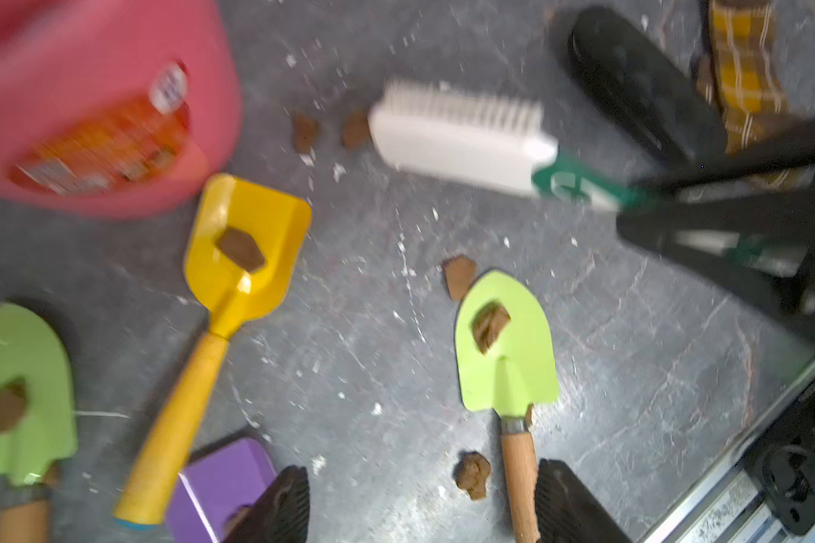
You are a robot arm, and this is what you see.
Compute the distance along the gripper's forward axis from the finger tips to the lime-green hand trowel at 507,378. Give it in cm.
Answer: 16.6 cm.
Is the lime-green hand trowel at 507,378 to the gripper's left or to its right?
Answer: Right.
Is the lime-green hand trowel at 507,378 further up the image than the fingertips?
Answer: Yes.
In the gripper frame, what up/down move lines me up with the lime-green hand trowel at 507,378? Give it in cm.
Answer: Down by 11.5 cm.
